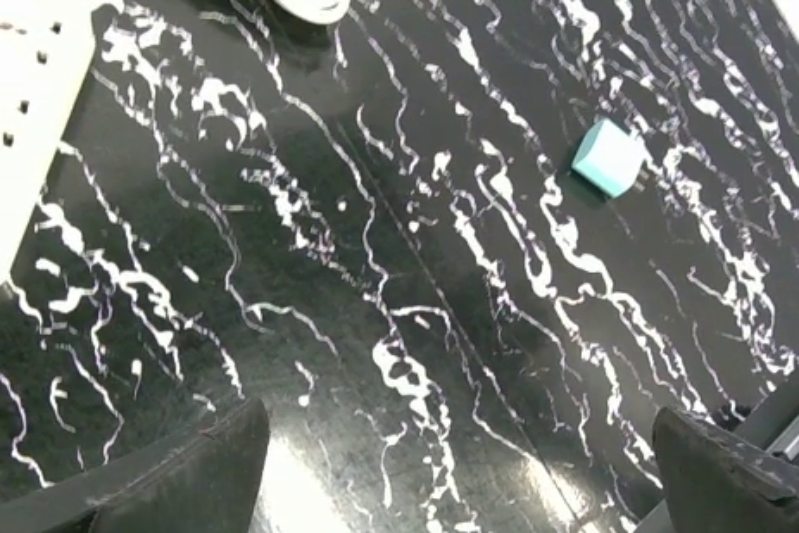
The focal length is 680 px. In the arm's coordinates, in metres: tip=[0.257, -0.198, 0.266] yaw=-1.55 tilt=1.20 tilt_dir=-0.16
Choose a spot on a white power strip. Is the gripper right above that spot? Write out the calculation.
White power strip: at (2, 95)
Spot straight below the gripper: (267, 487)
Gap right in the picture ≈ -0.152 m
Gap up in the picture ≈ 0.179 m
Picture right, in the arm's axes = (cos(yaw), sin(yaw)) = (cos(-1.55), sin(-1.55)) = (0.021, -1.000)
Picture up, in the arm's axes = (-sin(yaw), cos(yaw)) = (1.000, 0.021)
Move = gap right × picture right + gap up × picture up = -0.152 × (0.021, -1.000) + 0.179 × (1.000, 0.021) = (0.176, 0.156) m
Goal = tip + move = (0.257, -0.198) + (0.176, 0.156) = (0.433, -0.042) m
Distance to move = √(0.176² + 0.156²) = 0.235 m
Lined up (within 0.02 m)? 0.235 ≥ 0.02, so no
